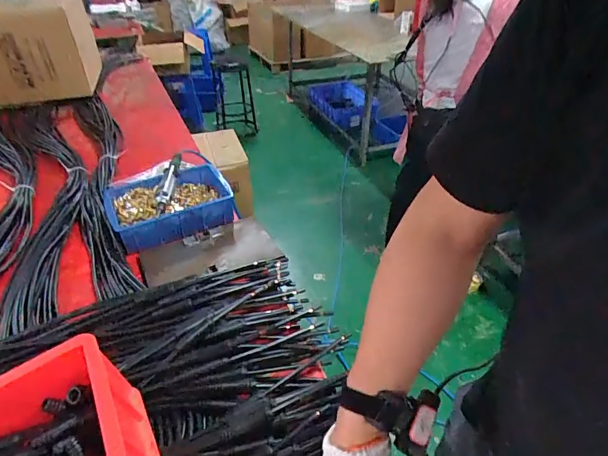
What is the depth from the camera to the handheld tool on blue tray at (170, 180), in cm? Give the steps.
Edge pixels: (179, 152), (157, 216)
Actual span across the line of sight ≈ 18.1 cm
Apparent span = √((179 - 157)² + (216 - 152)²) = 68 px
Focal length ≈ 410 px
Distance from the camera = focal length · actual span / apparent span = 410 · 18.1 / 68 = 109.1 cm
